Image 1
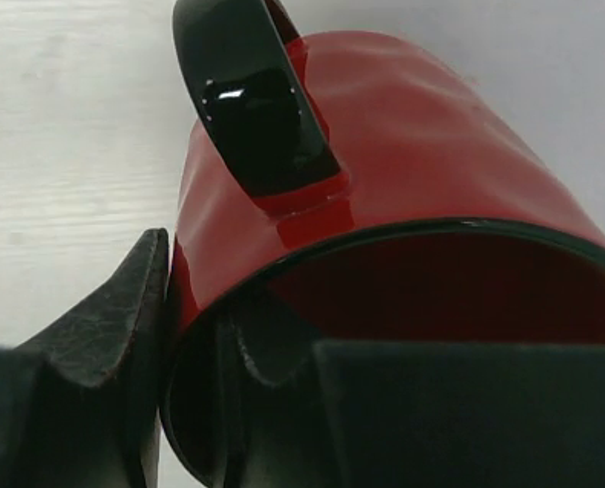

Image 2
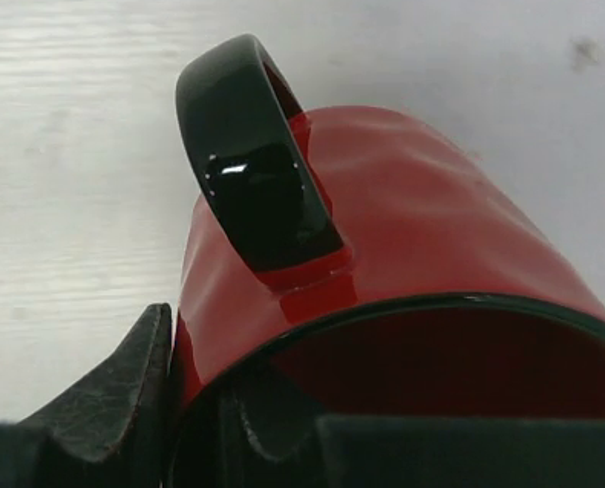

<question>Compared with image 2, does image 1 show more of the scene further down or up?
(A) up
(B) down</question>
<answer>B</answer>
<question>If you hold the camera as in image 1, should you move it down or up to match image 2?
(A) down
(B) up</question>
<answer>B</answer>
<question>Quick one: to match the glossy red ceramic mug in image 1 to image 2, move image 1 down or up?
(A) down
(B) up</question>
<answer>A</answer>
